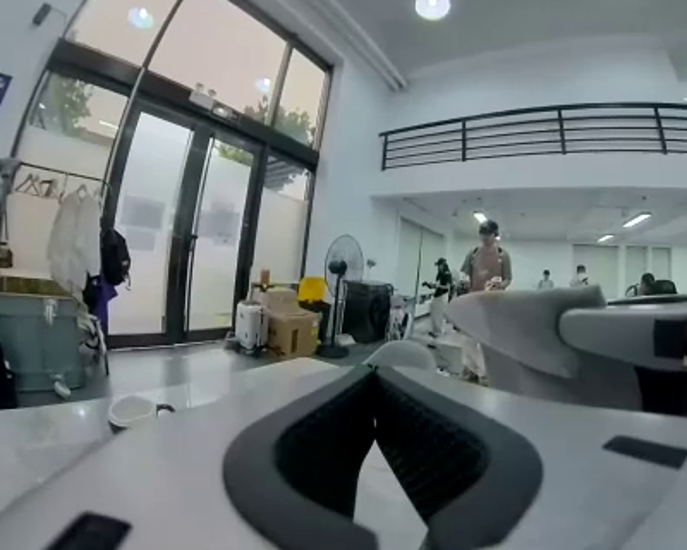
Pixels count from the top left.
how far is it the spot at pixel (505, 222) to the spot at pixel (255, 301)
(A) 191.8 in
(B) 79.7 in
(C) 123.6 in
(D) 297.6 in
A
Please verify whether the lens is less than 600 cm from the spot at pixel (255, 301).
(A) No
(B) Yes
B
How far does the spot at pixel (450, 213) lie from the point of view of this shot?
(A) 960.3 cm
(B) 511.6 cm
B
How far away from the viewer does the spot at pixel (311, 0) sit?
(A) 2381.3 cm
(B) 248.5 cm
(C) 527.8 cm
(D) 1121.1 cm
B
